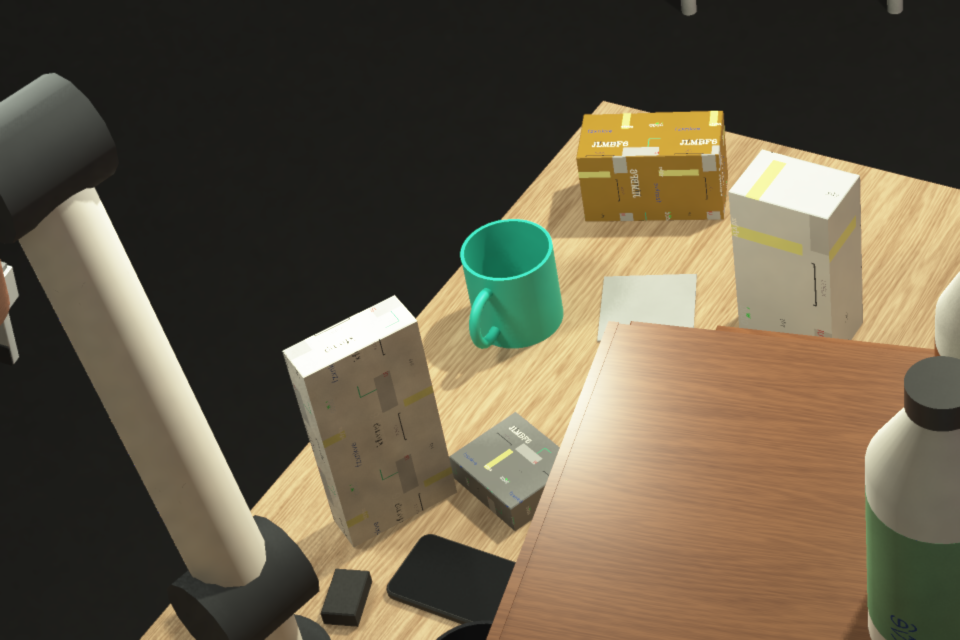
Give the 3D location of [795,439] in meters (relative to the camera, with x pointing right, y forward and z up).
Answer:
(0.159, 0.977, -0.060)

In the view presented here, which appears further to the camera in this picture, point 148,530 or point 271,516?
point 148,530

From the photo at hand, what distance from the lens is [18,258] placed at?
3.400 m

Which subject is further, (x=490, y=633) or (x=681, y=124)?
(x=681, y=124)

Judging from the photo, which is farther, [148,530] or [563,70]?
[563,70]

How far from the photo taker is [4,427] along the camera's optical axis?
3086mm

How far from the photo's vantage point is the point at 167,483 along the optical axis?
4.418 feet

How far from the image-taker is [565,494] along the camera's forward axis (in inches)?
38.32

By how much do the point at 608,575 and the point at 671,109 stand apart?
2566mm

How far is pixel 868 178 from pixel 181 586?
0.821 metres

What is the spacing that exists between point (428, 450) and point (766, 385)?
62.7cm

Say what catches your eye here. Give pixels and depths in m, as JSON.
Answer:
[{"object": "mug", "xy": [516, 298], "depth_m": 1.726}]

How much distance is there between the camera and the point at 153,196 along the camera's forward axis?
3473mm

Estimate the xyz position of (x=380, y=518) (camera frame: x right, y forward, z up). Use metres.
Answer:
(-0.083, 1.617, -0.166)

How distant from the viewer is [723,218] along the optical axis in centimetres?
185.4

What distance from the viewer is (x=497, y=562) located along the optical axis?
157.5 cm

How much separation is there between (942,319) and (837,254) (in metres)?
0.765

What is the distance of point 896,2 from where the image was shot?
3525 mm
